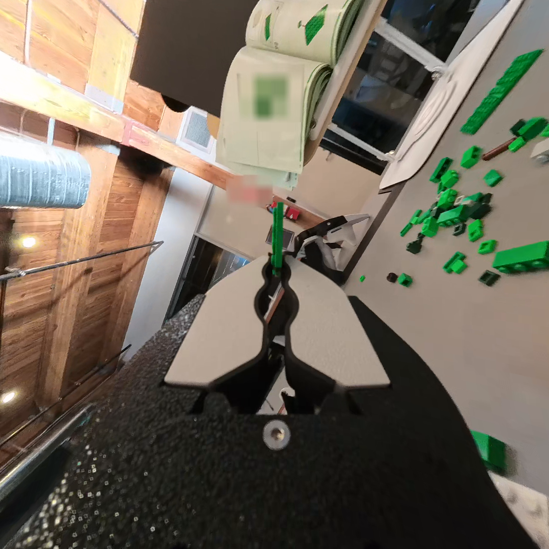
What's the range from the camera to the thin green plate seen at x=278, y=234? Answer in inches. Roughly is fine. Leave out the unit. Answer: 4
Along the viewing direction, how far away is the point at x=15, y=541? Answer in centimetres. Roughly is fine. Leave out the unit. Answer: 282
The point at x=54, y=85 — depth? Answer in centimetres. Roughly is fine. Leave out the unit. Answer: 169
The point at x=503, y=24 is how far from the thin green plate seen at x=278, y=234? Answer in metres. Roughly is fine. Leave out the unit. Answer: 0.42
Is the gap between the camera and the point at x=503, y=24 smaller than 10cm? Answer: No.
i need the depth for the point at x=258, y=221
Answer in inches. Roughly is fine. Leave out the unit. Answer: 154
